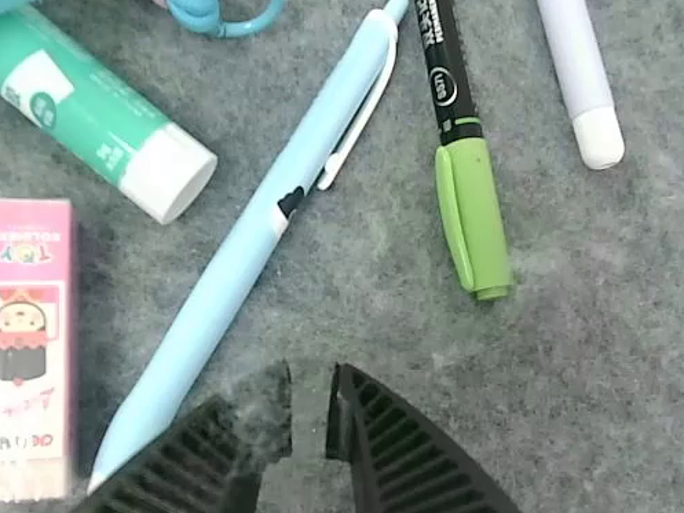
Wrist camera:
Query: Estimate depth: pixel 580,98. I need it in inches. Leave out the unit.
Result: 7.0
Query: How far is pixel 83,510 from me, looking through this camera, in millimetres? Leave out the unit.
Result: 87
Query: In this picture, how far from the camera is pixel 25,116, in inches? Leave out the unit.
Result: 5.8
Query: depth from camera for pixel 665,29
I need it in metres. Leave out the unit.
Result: 0.199
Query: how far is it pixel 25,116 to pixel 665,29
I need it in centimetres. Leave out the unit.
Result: 18.7
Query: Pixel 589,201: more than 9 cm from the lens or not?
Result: Yes.
